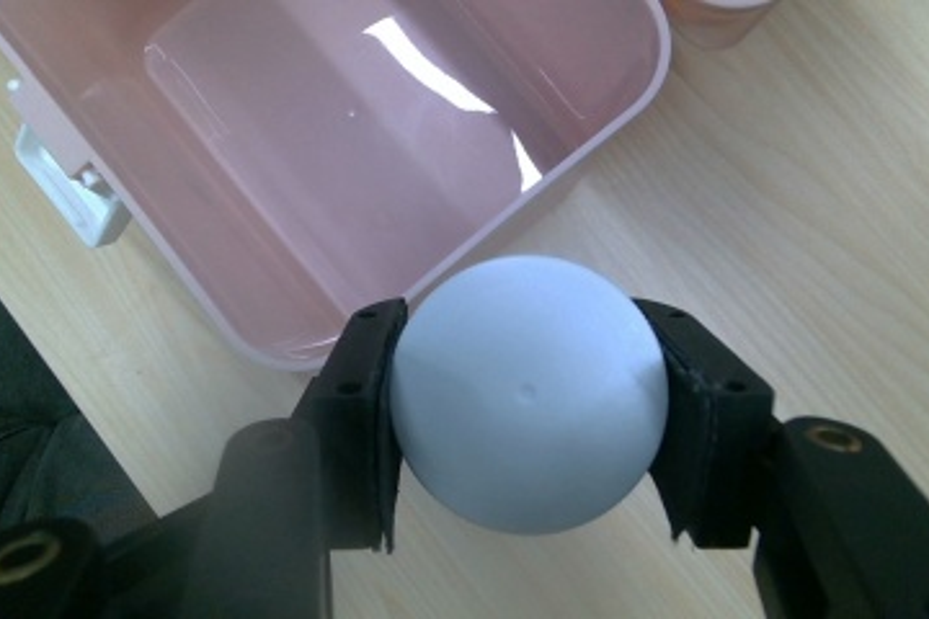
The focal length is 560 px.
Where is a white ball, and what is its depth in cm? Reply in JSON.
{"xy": [530, 385], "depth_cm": 8.1}
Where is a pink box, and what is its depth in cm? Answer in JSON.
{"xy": [321, 137], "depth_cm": 28.9}
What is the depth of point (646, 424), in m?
0.081
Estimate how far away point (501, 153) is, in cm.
28.6
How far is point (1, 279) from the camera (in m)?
0.296
